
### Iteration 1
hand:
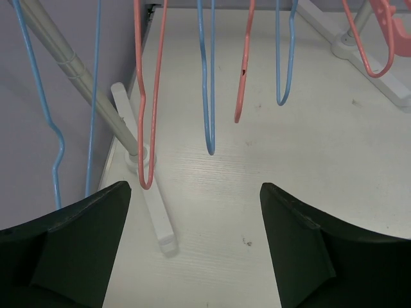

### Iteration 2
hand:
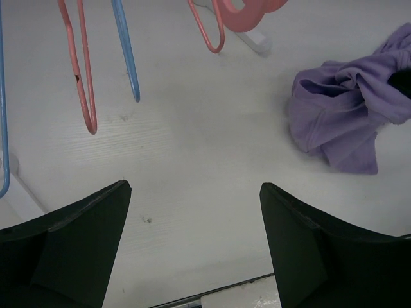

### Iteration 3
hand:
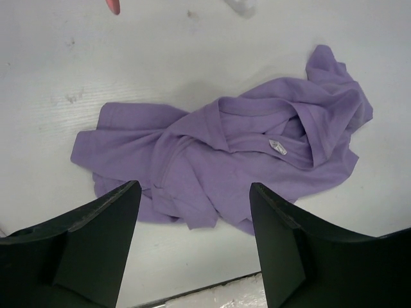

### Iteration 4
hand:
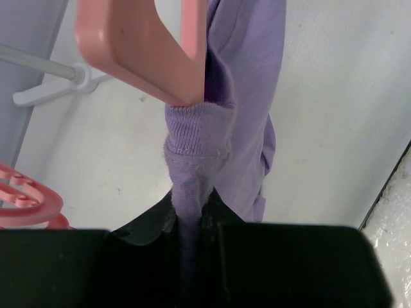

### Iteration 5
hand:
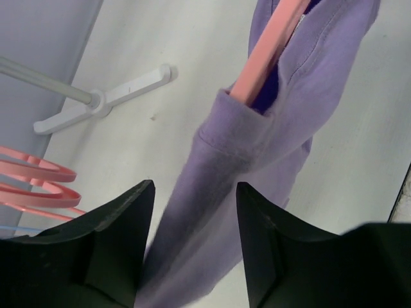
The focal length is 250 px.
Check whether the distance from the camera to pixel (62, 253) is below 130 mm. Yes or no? Yes
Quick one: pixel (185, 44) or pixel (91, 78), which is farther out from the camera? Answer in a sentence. Out of pixel (91, 78) and pixel (185, 44), the one further from the camera is pixel (91, 78).
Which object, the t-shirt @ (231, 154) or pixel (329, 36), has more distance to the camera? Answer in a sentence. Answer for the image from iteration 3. Of the t-shirt @ (231, 154) and pixel (329, 36), the one with the larger depth is pixel (329, 36).
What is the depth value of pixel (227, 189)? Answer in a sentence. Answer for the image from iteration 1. In camera coordinates, pixel (227, 189) has a depth of 465 mm.
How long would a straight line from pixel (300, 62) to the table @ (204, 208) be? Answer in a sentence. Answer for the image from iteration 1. The distance of pixel (300, 62) from the table @ (204, 208) is about 381 mm.
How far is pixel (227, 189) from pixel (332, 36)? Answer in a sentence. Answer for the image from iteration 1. The distance from pixel (227, 189) to pixel (332, 36) is 412 mm.
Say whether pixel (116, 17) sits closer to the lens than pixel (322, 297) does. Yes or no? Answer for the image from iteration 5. No
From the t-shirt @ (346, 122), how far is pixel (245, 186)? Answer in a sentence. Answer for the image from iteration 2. As the crow flies, the t-shirt @ (346, 122) to pixel (245, 186) is 209 mm.
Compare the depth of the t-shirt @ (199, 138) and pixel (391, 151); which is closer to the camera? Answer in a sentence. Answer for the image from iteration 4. In the comparison between the t-shirt @ (199, 138) and pixel (391, 151), the closer to the camera is the t-shirt @ (199, 138).
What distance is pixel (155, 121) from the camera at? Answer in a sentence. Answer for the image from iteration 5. The scene depth at pixel (155, 121) is 517 mm.
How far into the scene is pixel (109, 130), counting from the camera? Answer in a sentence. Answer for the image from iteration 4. Along the camera's viewing axis, pixel (109, 130) is 519 mm out.
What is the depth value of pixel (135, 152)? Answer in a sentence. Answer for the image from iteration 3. Looking through the camera, pixel (135, 152) is about 362 mm away.
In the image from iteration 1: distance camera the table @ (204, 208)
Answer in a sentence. Seen from the camera, the table @ (204, 208) lies at a depth of 456 mm.
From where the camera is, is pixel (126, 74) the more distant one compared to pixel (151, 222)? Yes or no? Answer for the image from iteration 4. No
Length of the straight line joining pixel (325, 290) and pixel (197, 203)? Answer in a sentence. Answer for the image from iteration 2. As the crow flies, pixel (325, 290) to pixel (197, 203) is 384 mm.
